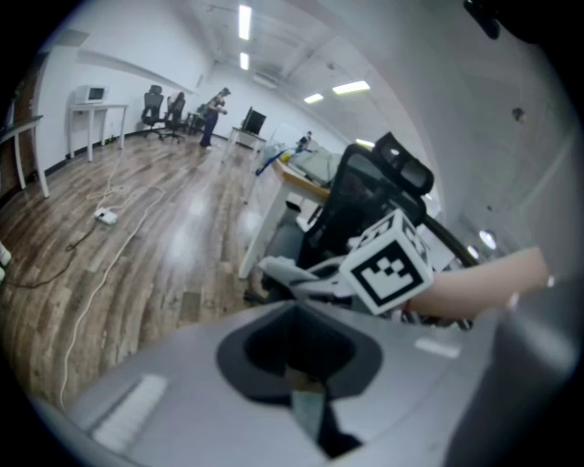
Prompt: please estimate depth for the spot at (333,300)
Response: 168 mm

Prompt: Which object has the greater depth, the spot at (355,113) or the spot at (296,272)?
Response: the spot at (355,113)

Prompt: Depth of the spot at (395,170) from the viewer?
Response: 497 mm

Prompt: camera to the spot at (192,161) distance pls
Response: 1857 mm

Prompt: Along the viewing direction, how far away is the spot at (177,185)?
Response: 1251 mm

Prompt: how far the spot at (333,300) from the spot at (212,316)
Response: 743 mm

